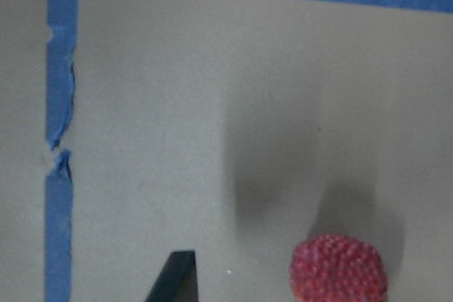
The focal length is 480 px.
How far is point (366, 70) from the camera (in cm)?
16.0
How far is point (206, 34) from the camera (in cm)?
15.8
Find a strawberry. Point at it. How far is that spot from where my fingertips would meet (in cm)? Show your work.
Where the fingertips would meet: pixel (328, 262), depth ≈ 16.0 cm
Strawberry: pixel (337, 269), depth ≈ 14.9 cm
Forward = object depth − fingertip depth = 14.9 − 16.0 = -1.1 cm
Right of the fingertips ≈ 0.2 cm
Down from the fingertips ≈ -0.2 cm
Total distance = √(forward² + right² + down²) = √((-1.1)² + 0.2² + (-0.2)²) = 1.1 cm
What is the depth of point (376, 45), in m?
0.158
